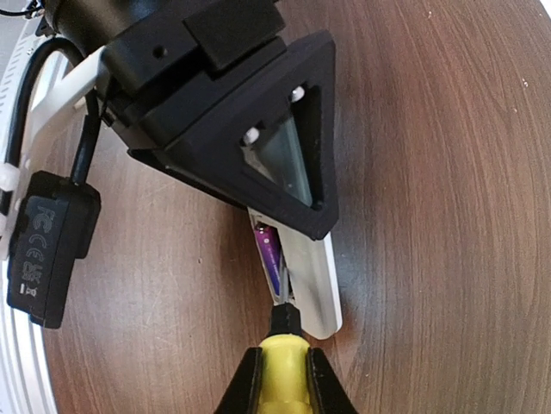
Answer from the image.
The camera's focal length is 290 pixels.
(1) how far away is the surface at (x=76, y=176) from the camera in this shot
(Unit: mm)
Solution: 80
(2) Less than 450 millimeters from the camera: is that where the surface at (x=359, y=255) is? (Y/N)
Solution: Y
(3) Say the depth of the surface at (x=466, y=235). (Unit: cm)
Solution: 21.0
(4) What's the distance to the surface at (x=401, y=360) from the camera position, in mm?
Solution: 192
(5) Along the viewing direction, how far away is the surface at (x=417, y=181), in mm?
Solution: 217
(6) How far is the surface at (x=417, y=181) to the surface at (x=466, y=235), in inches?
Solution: 2.5
